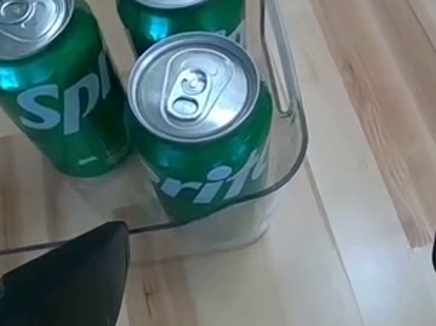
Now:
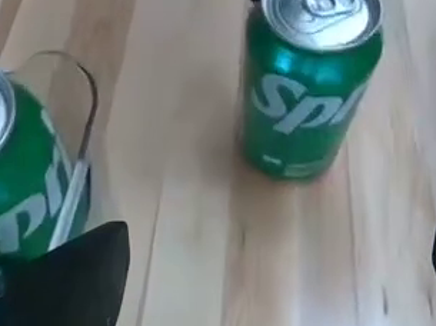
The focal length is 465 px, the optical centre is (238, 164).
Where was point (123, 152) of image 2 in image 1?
hidden
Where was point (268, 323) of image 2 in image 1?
[396, 116]
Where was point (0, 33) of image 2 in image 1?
out of view
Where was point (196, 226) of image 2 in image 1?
[310, 69]
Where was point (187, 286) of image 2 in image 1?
[324, 110]
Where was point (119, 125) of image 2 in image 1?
hidden
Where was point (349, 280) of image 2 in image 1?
out of view
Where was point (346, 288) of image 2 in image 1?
out of view
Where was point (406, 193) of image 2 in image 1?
out of view
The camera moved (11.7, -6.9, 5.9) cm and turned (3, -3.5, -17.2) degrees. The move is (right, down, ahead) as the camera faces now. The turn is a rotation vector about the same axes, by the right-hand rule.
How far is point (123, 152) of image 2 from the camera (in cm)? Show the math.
In image 1: hidden, so can't triangulate
Estimated depth: about 30.9 cm
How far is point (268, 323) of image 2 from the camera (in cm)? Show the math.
In image 1: (396, 116)
Lens distortion: small
Without the rotation = (396, 116) rotated by (-3, 3.5, 17.2) degrees = (431, 193)
Parallax in x = 431 - 268 = 163 px
Pixels from centre = 431 - 238 = 193 px
Depth = (focal length * move right - pixels from centre * move ahead) / parallax = (465 * 11.7 - 193 * 5.9) / 163 = (5440.5 - 1138.7) / 163 = 4301.8 / 163 = 26.4 cm
